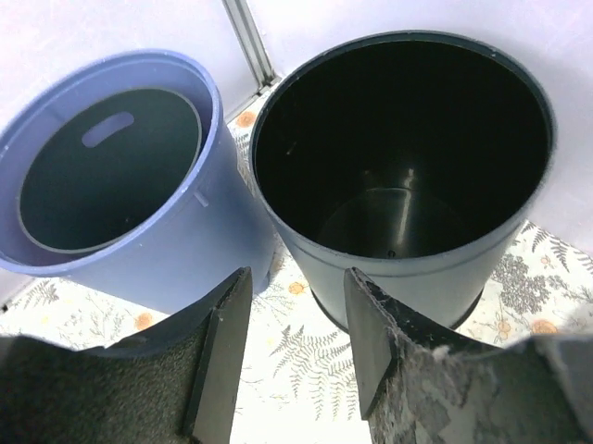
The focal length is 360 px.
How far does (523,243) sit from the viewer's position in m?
0.461

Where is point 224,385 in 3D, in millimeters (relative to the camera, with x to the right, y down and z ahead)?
(-20, 42, 95)

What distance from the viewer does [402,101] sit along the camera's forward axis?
367 millimetres

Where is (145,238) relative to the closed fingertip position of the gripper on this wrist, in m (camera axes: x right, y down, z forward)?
(-0.114, -0.010, 0.118)

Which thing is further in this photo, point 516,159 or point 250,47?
point 250,47

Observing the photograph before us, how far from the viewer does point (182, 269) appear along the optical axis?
0.335 m

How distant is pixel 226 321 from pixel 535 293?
456mm

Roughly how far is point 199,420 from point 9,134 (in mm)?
418

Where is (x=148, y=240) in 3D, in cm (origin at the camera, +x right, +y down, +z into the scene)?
(-11.4, 1.0, 27.2)

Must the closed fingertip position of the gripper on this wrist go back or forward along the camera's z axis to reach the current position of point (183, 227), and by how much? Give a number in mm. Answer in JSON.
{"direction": "forward", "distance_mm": 146}

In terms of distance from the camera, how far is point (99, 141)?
16.25 inches

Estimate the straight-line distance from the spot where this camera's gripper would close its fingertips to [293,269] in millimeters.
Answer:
373

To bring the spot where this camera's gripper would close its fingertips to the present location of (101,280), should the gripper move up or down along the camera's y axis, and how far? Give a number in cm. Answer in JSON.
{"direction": "down", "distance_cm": 2.5}

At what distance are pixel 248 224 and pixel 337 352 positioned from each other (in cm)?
19.9

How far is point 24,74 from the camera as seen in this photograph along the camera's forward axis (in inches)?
18.90

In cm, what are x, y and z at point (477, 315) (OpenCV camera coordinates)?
(21.5, 10.9, 43.6)

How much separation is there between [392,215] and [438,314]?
7.47 inches

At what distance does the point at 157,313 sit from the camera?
53.8 centimetres

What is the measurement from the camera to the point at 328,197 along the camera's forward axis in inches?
19.52

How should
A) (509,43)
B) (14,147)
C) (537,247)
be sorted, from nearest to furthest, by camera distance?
(509,43) < (14,147) < (537,247)

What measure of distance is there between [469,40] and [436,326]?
285mm

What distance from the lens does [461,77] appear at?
311 mm

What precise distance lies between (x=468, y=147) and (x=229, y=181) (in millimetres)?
242

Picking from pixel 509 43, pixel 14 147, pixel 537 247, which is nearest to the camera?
pixel 509 43

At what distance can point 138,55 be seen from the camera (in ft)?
1.218

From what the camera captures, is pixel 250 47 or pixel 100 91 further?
pixel 250 47

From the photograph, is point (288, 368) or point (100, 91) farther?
point (288, 368)
